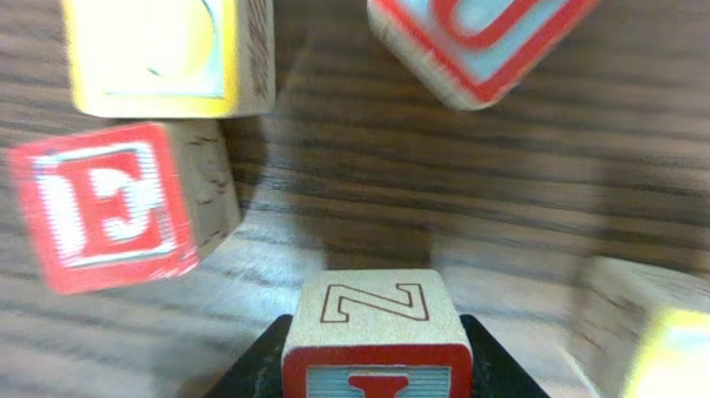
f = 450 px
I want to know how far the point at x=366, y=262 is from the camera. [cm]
11.8 cm

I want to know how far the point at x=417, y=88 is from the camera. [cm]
10.8 cm

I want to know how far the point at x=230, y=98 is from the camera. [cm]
8.1 cm

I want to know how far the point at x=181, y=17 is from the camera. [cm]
7.8 cm

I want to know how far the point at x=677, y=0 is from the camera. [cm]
10.0 cm

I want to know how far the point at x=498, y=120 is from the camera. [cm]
10.8 cm

